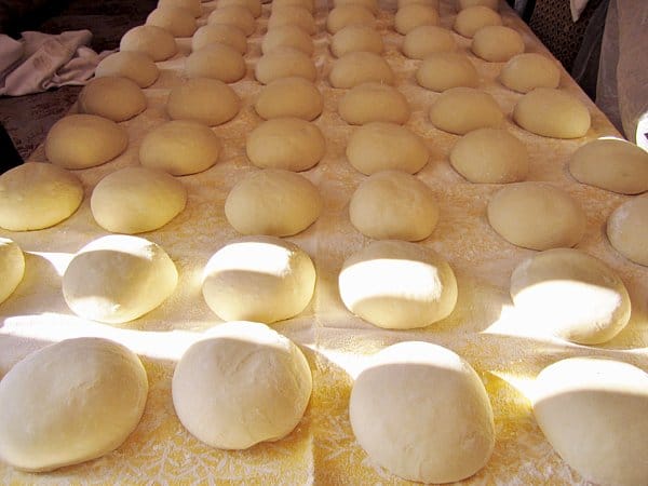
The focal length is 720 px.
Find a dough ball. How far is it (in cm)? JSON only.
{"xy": [422, 414], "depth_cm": 58.4}
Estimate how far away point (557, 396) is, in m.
0.609
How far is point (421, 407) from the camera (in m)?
0.586
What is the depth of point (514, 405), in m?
0.635
